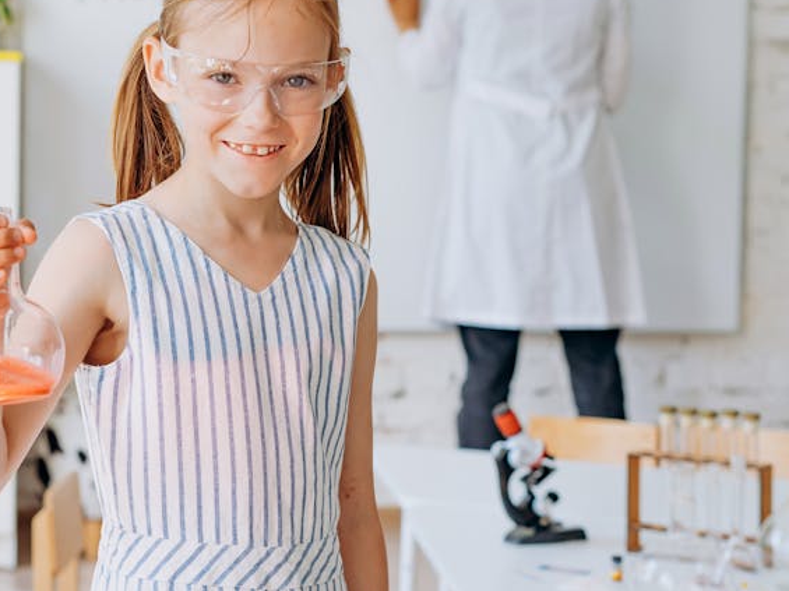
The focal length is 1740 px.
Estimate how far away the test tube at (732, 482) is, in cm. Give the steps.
Edge pixels: (732, 411), (736, 536)
Physical span ≈ 18.6 cm
Apparent span = √((736 - 732)² + (536 - 411)²) = 125 px
Distance from the camera = focal length · physical span / apparent span = 1740 · 18.6 / 125 = 258.9 cm
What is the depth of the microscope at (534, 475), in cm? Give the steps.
Edge pixels: (508, 405), (531, 545)
Physical span ≈ 21.1 cm
Apparent span = √((531 - 508)² + (545 - 405)²) = 142 px
Distance from the camera = focal length · physical span / apparent span = 1740 · 21.1 / 142 = 258.5 cm
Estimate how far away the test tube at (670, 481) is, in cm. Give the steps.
Edge pixels: (668, 407), (675, 535)
Physical span ≈ 19.3 cm
Apparent span = √((675 - 668)² + (535 - 407)²) = 128 px
Distance from the camera = focal length · physical span / apparent span = 1740 · 19.3 / 128 = 262.4 cm
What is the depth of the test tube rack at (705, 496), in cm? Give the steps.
Edge pixels: (625, 503), (772, 502)
Physical span ≈ 21.9 cm
Apparent span = √((772 - 625)² + (503 - 502)²) = 147 px
Distance from the camera = focal length · physical span / apparent span = 1740 · 21.9 / 147 = 259.2 cm
